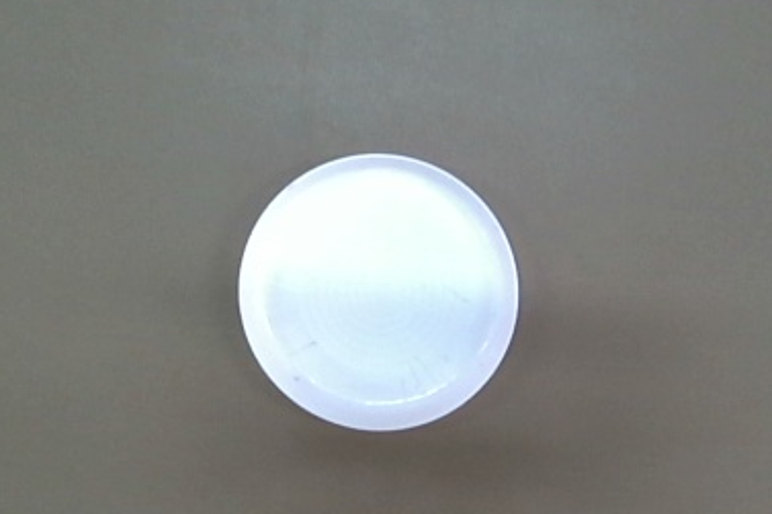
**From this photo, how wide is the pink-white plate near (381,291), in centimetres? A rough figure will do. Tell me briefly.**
About 19 cm, judging by the image.

